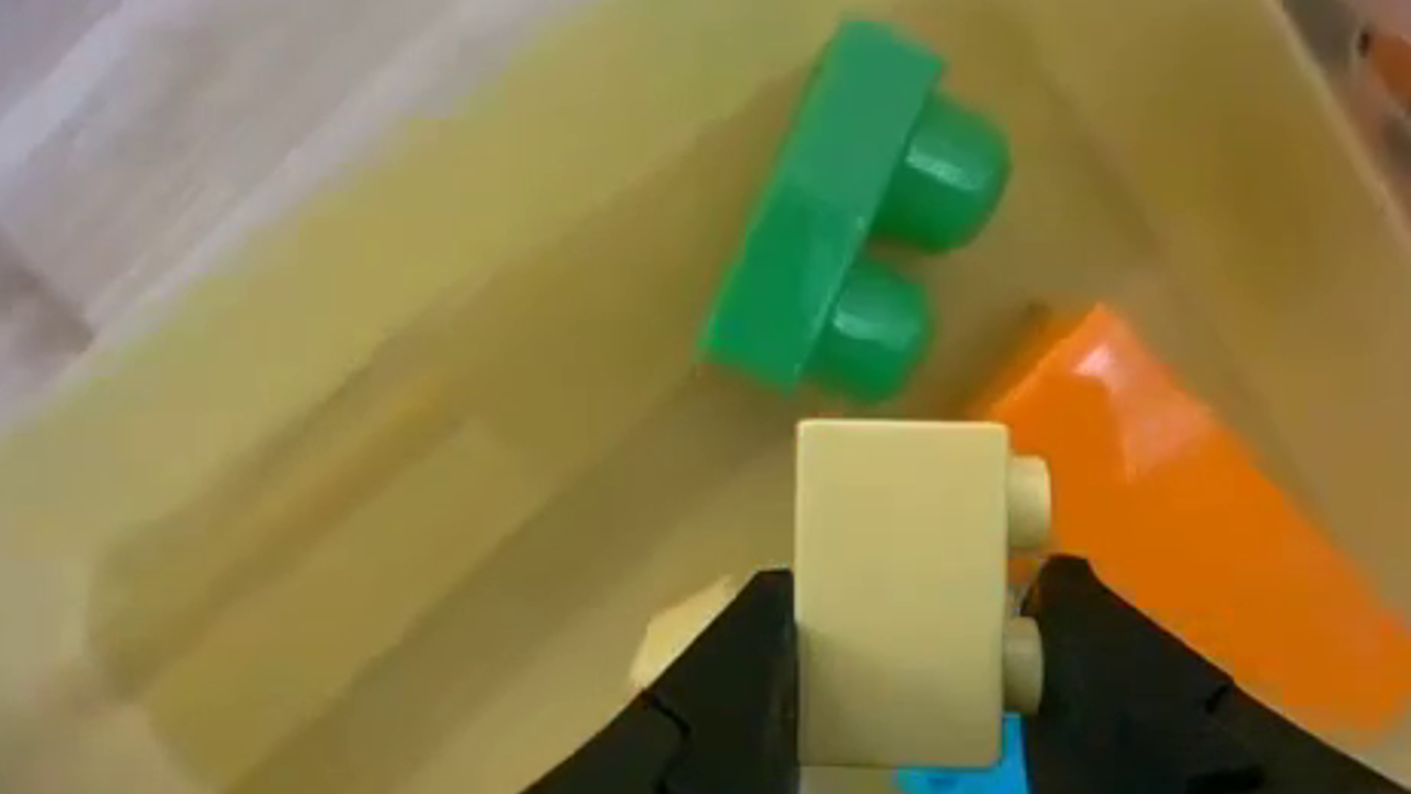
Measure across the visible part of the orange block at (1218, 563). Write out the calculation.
True span ≈ 9.8 cm
Edge pixels: (1020, 360), (1383, 731)
Span in the image = √((1383 - 1020)² + (731 - 360)²) = 519 px
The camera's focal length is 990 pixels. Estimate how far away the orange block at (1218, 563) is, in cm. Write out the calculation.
Depth = focal length · true span / span in the image = 990 · 9.8 / 519 = 18.7 cm
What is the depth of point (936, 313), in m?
0.203
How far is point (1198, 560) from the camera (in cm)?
17.5
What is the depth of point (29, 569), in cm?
20.8
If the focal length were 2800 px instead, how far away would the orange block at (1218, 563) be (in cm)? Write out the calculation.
Depth = focal length · true span / span in the image = 2800 · 9.8 / 519 = 52.9 cm
